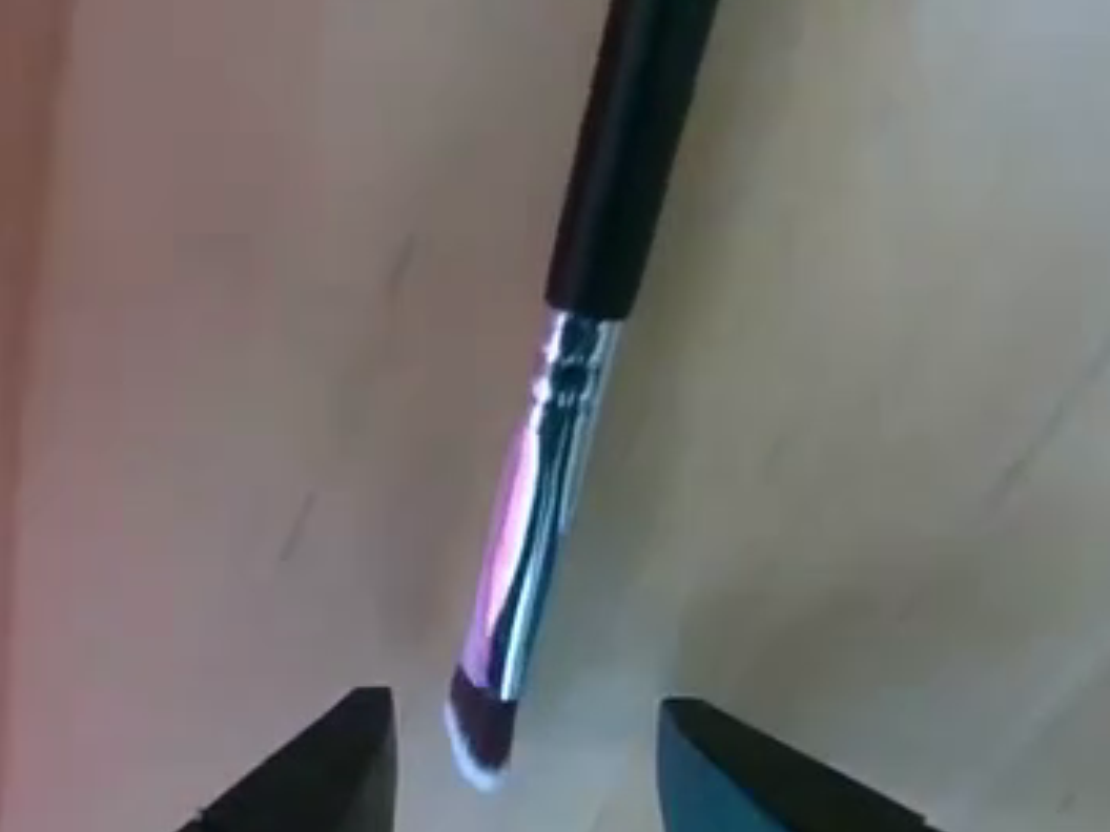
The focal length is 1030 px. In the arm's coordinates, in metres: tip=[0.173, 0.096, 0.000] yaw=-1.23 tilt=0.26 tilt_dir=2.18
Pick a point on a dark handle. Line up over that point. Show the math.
Dark handle: pixel (619, 184)
Where the gripper would land: (533, 721)
Error right in the image ≈ 0.006 m
Error up in the image ≈ 0.056 m
Image right, in the arm's axes = (cos(yaw), sin(yaw)) = (cos(-1.23), sin(-1.23)) = (0.334, -0.942)
Image up, in the arm's axes = (-sin(yaw), cos(yaw)) = (0.942, 0.334)
Move = error right × image right + error up × image up = 0.006 × (0.334, -0.942) + 0.056 × (0.942, 0.334) = (0.055, 0.013) m
New position = tip + move = (0.173, 0.096) + (0.055, 0.013) = (0.228, 0.109) m
Length of the move = √(0.055² + 0.013²) = 0.057 m
Lined up before the move (within 0.02 m)? 0.057 ≥ 0.02, so no
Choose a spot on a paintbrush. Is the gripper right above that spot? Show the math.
Paintbrush: pixel (534, 531)
Where the gripper would land: (533, 721)
Error right in the image ≈ 0.000 m
Error up in the image ≈ 0.024 m
Image right, in the arm's axes = (cos(yaw), sin(yaw)) = (cos(-1.23), sin(-1.23)) = (0.334, -0.942)
Image up, in the arm's axes = (-sin(yaw), cos(yaw)) = (0.942, 0.334)
Move = error right × image right + error up × image up = 0.000 × (0.334, -0.942) + 0.024 × (0.942, 0.334) = (0.023, 0.008) m
New position = tip + move = (0.173, 0.096) + (0.023, 0.008) = (0.196, 0.104) m
Length of the move = √(0.023² + 0.008²) = 0.024 m
Lined up (within 0.02 m)? 0.024 ≥ 0.02, so no
